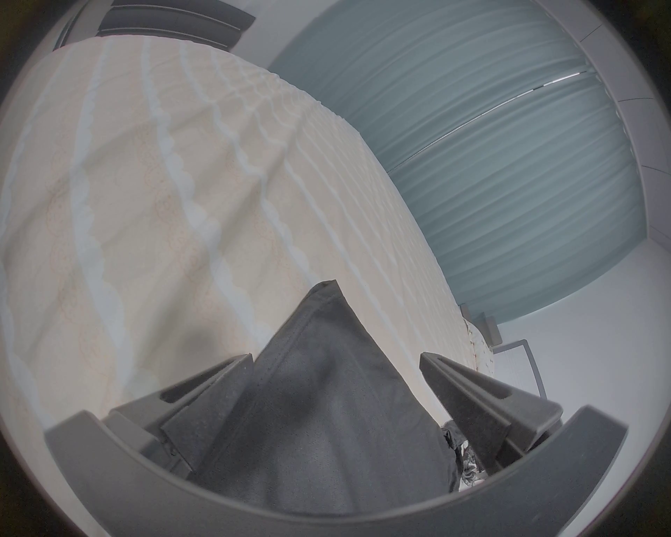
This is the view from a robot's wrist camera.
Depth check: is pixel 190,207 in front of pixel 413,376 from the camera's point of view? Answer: Yes.
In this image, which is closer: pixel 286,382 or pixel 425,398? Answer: It looks like pixel 286,382 is nearer.
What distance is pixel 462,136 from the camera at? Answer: Somewhere near 91.5 centimetres.
